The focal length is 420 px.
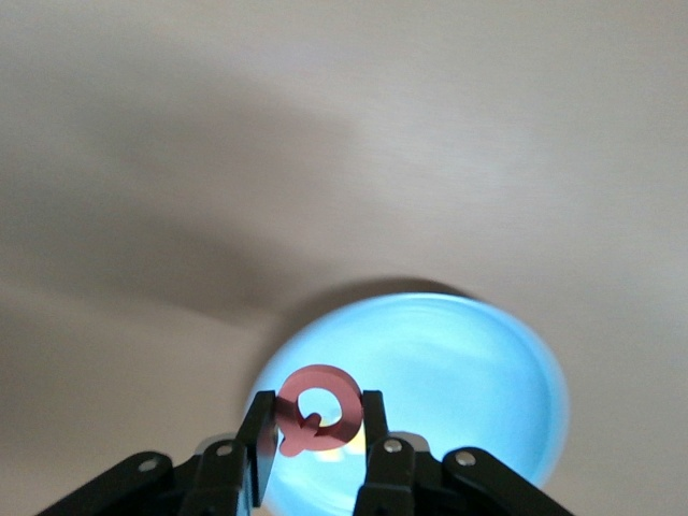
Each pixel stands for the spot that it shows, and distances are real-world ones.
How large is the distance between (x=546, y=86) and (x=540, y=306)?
0.13 meters

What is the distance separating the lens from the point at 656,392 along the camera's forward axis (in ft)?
0.94

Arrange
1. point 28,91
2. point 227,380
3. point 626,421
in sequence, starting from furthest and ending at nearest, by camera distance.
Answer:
point 626,421
point 227,380
point 28,91

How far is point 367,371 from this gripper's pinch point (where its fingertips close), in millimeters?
104

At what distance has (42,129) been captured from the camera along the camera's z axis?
0.706ft

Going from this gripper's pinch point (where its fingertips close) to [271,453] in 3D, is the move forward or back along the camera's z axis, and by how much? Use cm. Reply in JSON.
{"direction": "back", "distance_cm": 1.9}

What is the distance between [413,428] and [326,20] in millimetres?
251

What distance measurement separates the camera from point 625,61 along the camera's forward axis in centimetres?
22.5

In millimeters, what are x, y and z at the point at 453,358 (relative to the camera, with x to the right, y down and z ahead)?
(68, 63, 265)

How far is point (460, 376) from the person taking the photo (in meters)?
0.27

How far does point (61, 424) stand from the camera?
0.26 meters

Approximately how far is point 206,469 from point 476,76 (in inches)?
8.64

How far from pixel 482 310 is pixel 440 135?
0.10 m

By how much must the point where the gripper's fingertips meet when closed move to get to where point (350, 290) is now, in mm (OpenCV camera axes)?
(13, -41, 88)

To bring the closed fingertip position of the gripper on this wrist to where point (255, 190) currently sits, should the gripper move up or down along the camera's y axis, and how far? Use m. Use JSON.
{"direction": "up", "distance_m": 0.098}

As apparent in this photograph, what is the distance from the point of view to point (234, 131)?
0.730 ft

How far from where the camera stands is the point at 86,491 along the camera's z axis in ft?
0.32

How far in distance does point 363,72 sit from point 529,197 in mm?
119

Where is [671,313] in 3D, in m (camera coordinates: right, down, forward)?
(0.214, 0.035, 0.271)

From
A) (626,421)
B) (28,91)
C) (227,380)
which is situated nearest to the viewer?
(28,91)

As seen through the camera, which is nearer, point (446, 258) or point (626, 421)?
point (446, 258)

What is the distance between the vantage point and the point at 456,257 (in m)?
0.25

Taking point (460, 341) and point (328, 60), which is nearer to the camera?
point (328, 60)

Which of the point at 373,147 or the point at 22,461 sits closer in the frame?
the point at 373,147

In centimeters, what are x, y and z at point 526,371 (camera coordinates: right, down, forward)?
(11.5, 7.2, 26.5)

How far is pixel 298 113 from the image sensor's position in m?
0.22

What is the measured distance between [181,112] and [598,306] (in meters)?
0.28
